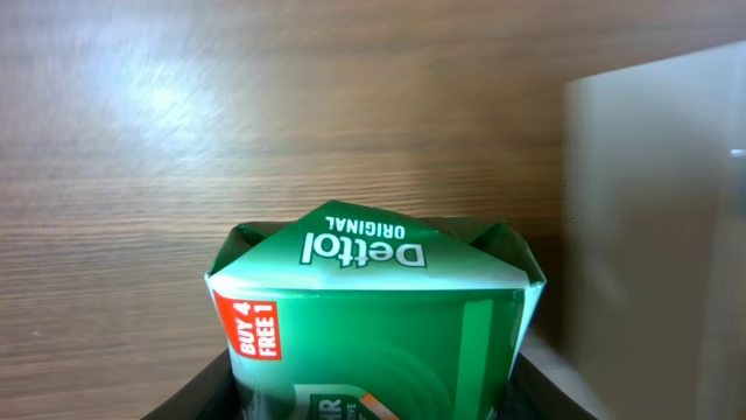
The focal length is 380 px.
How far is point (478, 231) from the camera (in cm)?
8.1
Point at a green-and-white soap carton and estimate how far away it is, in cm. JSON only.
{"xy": [377, 303], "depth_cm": 6.0}
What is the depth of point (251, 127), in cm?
20.4
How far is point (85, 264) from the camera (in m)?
0.22
